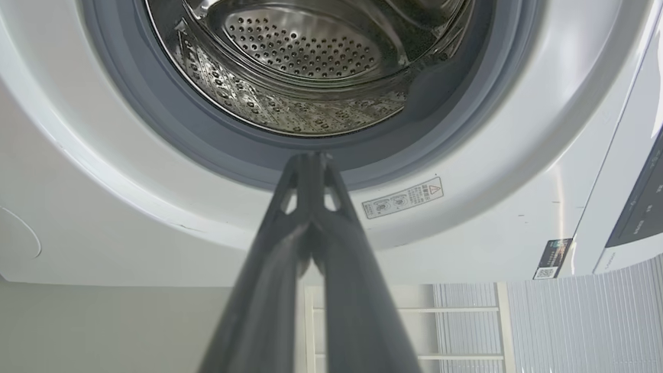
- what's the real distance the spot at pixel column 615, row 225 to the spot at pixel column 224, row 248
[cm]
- 40.4 centimetres
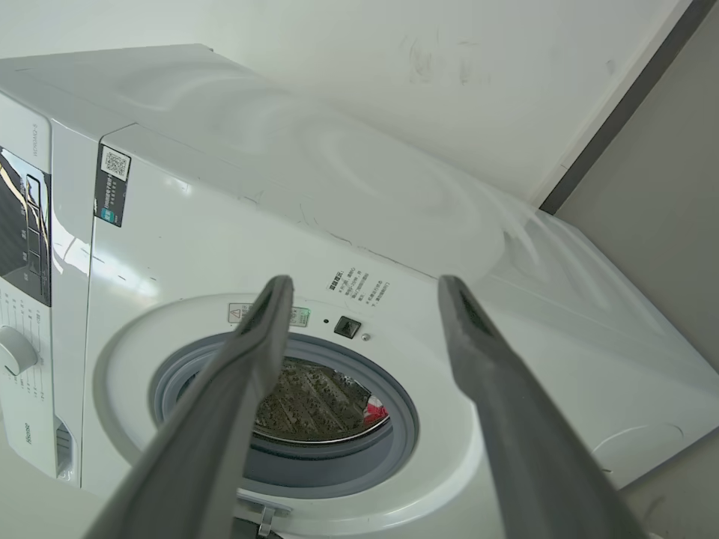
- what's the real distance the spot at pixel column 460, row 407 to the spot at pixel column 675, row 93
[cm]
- 74.7 centimetres
